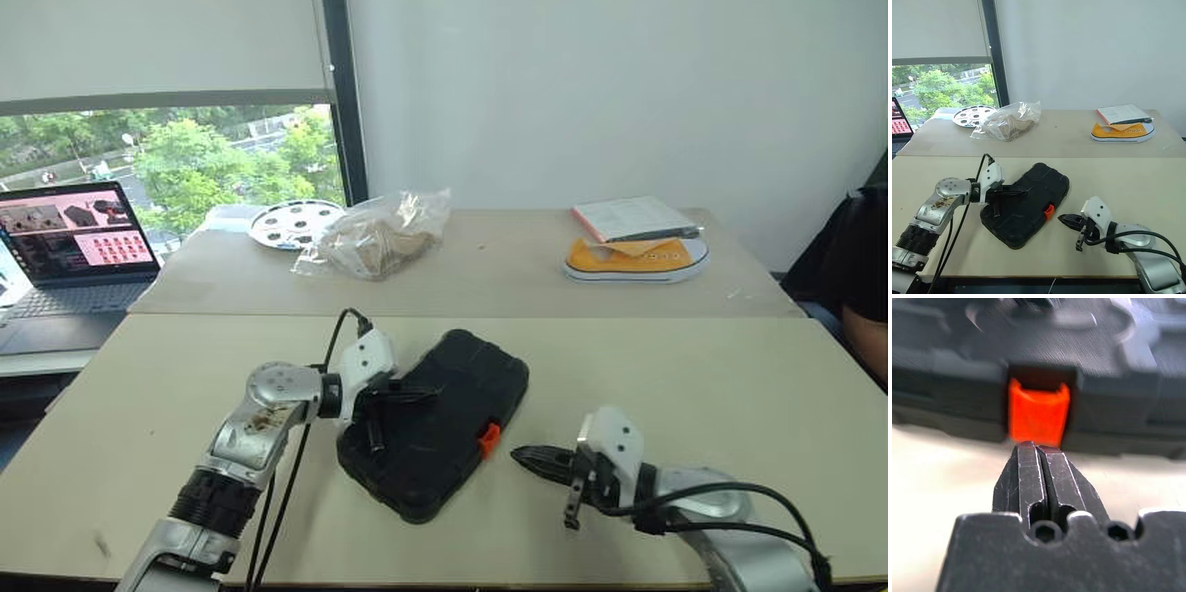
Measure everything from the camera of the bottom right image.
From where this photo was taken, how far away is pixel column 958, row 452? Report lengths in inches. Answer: 6.1 in
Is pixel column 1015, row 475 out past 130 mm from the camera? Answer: no
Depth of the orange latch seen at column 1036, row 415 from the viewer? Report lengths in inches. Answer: 4.7 in
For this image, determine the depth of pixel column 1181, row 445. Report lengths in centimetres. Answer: 14.0 cm
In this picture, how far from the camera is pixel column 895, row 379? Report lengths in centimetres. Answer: 11.8 cm
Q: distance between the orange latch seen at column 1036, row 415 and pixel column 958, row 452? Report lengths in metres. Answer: 0.065 m
